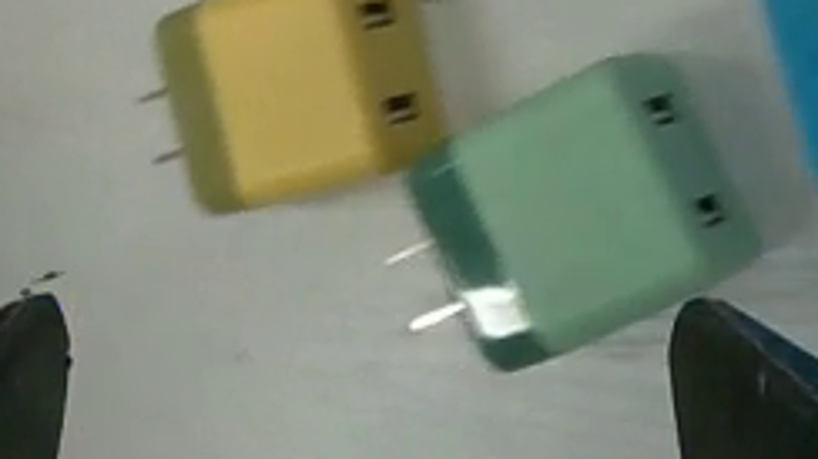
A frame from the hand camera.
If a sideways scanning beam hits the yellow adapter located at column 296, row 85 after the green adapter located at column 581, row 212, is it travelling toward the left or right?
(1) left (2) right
1
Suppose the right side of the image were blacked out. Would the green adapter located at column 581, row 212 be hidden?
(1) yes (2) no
1
